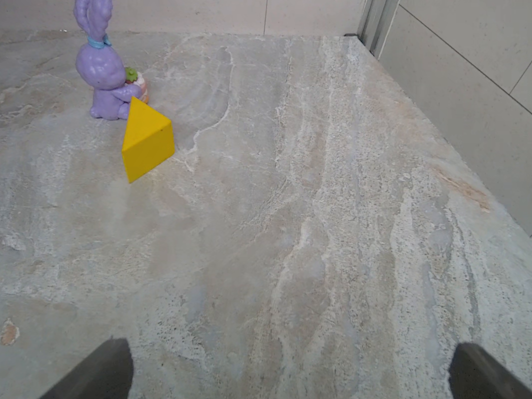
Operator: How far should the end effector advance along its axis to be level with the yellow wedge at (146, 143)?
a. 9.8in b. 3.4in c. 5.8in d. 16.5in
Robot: c
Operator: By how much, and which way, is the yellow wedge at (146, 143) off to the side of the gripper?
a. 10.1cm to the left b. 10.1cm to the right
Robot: a
